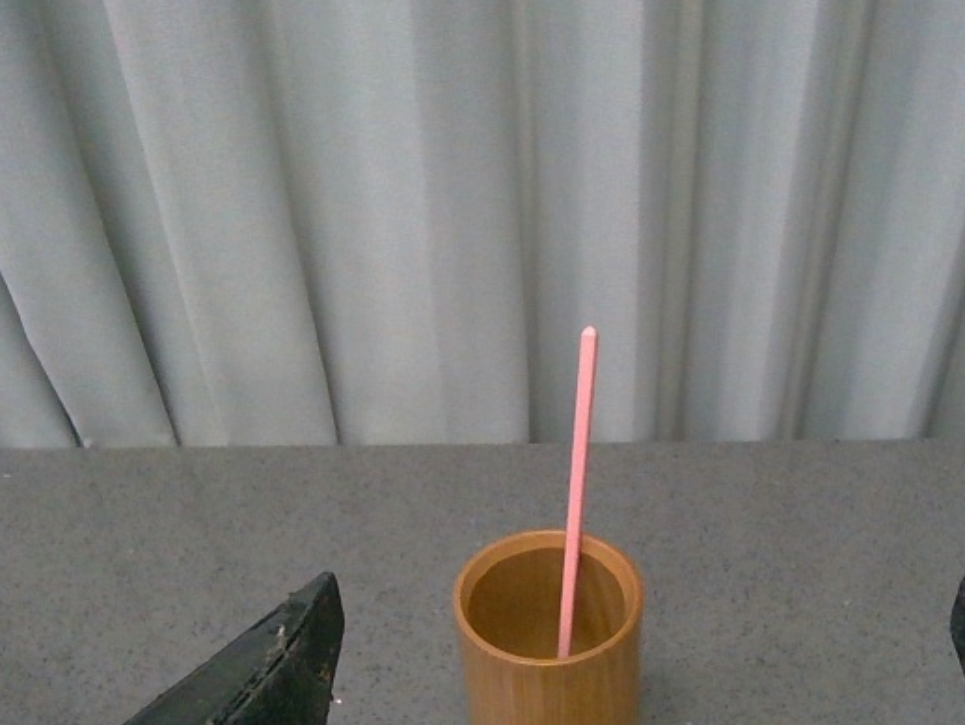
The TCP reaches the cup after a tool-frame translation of 0.02 m left, 0.18 m down and 0.12 m forward.
